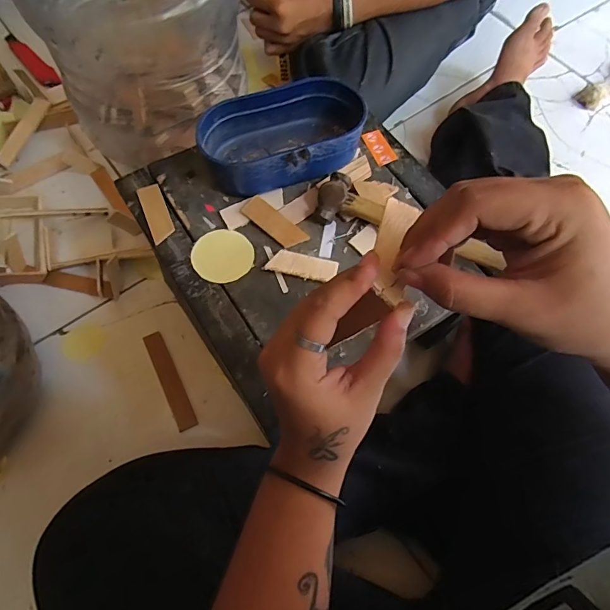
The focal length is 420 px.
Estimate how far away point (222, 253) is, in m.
0.372
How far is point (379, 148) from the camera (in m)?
0.434
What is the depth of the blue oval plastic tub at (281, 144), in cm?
40.6
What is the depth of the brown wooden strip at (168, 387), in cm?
53.1
